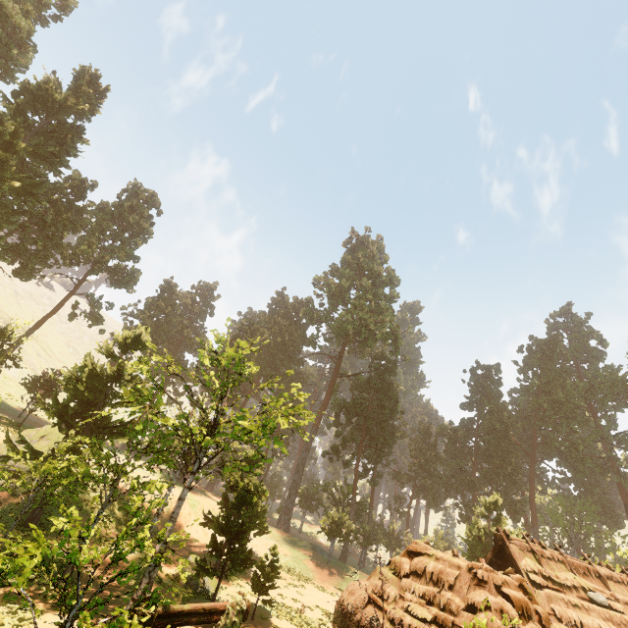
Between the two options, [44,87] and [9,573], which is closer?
[9,573]

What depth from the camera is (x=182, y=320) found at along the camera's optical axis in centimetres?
5209

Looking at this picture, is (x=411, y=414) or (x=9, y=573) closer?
(x=9, y=573)

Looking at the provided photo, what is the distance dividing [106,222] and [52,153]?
11.0m

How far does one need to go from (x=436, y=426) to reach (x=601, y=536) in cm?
3423

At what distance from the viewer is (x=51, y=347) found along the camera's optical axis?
79.1 meters

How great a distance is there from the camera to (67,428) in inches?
826

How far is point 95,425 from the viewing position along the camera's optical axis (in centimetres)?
2381

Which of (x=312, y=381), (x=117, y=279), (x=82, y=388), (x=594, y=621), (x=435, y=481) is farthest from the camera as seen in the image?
(x=312, y=381)

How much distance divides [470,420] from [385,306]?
1077 inches

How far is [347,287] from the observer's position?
190 ft

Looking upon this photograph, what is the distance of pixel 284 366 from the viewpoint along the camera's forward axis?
5425 centimetres

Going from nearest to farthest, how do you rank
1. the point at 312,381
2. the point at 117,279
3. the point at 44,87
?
the point at 44,87, the point at 117,279, the point at 312,381

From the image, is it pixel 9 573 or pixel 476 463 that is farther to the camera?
pixel 476 463

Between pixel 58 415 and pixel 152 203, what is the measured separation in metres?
31.8

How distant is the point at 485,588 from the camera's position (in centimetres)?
1049

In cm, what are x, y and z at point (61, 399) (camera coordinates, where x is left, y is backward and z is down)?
(4056, -5041, 1378)

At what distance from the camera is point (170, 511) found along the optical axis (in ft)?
104

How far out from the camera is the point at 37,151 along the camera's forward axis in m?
29.5

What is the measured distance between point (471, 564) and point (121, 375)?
23.2 m

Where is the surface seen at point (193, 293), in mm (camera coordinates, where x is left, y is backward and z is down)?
(21449, -56031, -3590)

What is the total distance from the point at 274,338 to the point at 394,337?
22.7m

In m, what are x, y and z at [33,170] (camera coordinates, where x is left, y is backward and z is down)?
(27.06, -30.33, -13.88)
